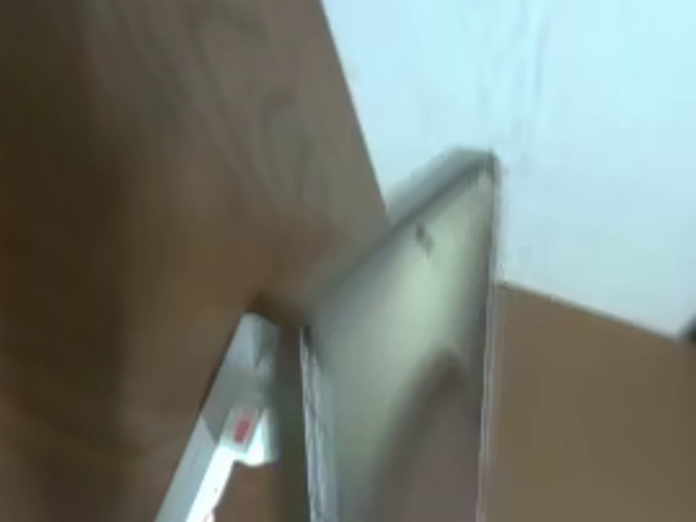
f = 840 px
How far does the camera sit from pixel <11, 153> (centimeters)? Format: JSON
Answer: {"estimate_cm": 34.1}
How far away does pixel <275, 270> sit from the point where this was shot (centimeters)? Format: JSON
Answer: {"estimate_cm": 69.8}
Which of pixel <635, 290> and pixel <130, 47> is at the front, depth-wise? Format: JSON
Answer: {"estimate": "pixel <130, 47>"}
